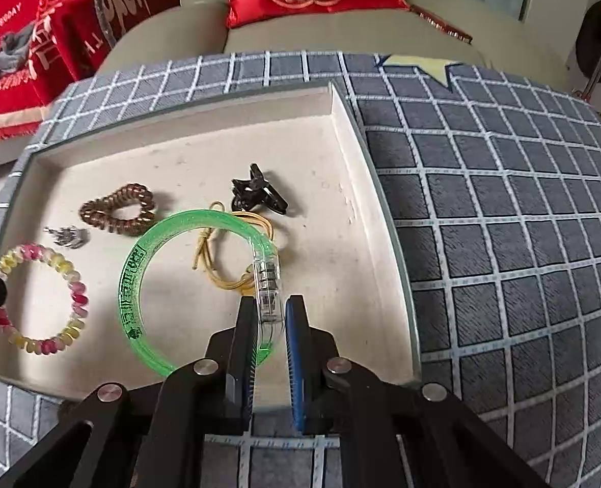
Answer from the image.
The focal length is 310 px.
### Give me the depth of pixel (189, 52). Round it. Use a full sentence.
Pixel (189, 52) is at a depth of 45 cm.

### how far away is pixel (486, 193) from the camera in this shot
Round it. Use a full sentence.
The estimated depth of pixel (486, 193) from the camera is 21 cm.

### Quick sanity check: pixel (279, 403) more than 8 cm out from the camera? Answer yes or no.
yes

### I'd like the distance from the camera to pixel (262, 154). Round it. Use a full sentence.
Pixel (262, 154) has a depth from the camera of 23 cm.

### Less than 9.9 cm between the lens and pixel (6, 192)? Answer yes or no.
no

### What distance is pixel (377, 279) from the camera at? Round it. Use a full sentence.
In this image, the depth of pixel (377, 279) is roughly 18 cm.

